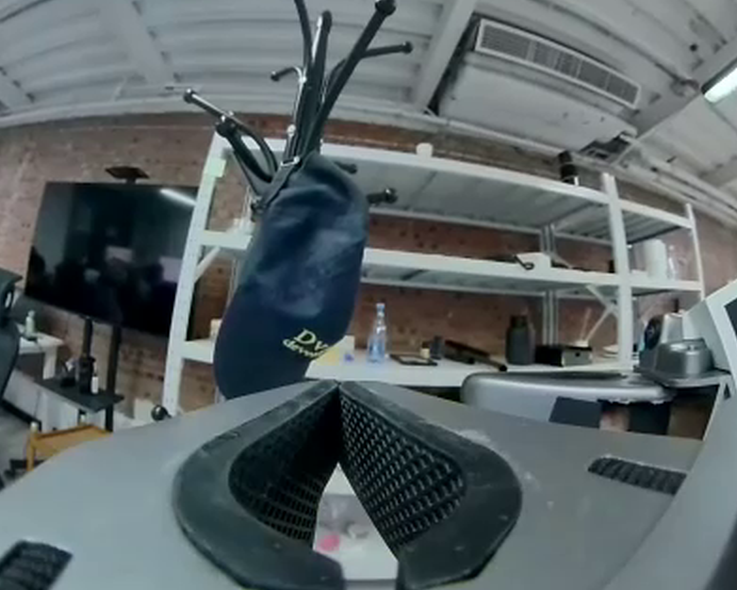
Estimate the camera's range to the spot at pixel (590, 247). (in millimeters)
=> 1918 millimeters.
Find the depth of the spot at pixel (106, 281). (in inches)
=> Roughly 39.6 inches.
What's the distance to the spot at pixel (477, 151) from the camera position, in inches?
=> Its depth is about 73.6 inches.
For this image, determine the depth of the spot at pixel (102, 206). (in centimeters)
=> I'd estimate 100.6 centimeters.
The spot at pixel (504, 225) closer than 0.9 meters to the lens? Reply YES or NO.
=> NO
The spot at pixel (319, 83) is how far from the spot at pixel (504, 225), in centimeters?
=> roughly 175.4 centimeters
